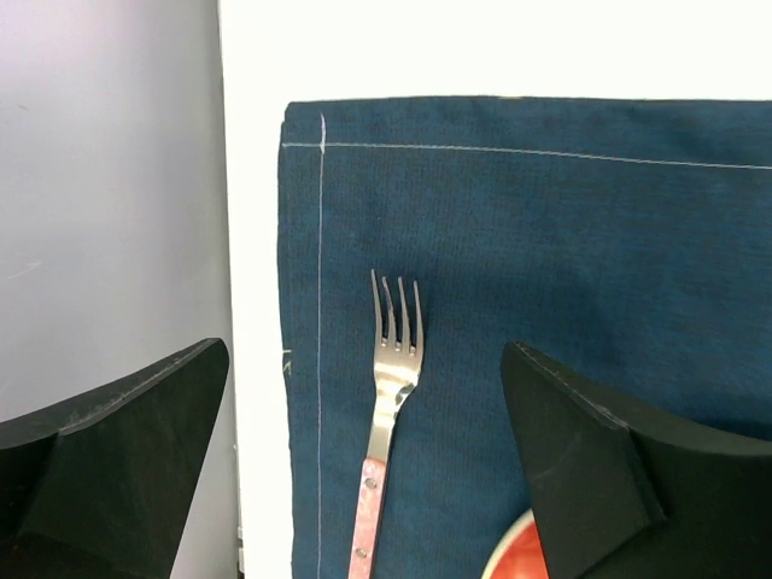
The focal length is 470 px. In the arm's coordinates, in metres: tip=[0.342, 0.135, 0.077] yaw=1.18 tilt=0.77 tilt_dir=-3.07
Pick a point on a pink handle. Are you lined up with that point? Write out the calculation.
Pink handle: pixel (374, 469)
Where the gripper would land if it went straight down: (426, 308)
Gap right in the image: about -0.025 m
Gap up in the image: about -0.084 m
Image right, in the arm's axes = (cos(yaw), sin(yaw)) = (cos(1.18), sin(1.18)) = (0.381, 0.925)
Image up, in the arm's axes = (-sin(yaw), cos(yaw)) = (-0.925, 0.381)
Move = gap right * image right + gap up * image up = -0.025 * (0.381, 0.925) + (-0.084) * (-0.925, 0.381) = (0.068, -0.055) m
Target = tip + move = (0.342, 0.135) + (0.068, -0.055) = (0.410, 0.080) m
Distance to move = sqrt(0.068^2 + (-0.055)^2) = 0.087 m
Lined up (within 0.02 m)? 0.087 >= 0.02, so no
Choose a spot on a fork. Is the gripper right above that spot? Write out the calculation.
Fork: pixel (398, 358)
Where the gripper would land if it went straight down: (426, 308)
Gap right in the image: about -0.013 m
Gap up in the image: about -0.025 m
Image right, in the arm's axes = (cos(yaw), sin(yaw)) = (cos(1.18), sin(1.18)) = (0.381, 0.925)
Image up, in the arm's axes = (-sin(yaw), cos(yaw)) = (-0.925, 0.381)
Move = gap right * image right + gap up * image up = -0.013 * (0.381, 0.925) + (-0.025) * (-0.925, 0.381) = (0.018, -0.022) m
Target = tip + move = (0.342, 0.135) + (0.018, -0.022) = (0.360, 0.113) m
Distance to move = sqrt(0.018^2 + (-0.022)^2) = 0.028 m
Lined up (within 0.02 m)? 0.028 >= 0.02, so no
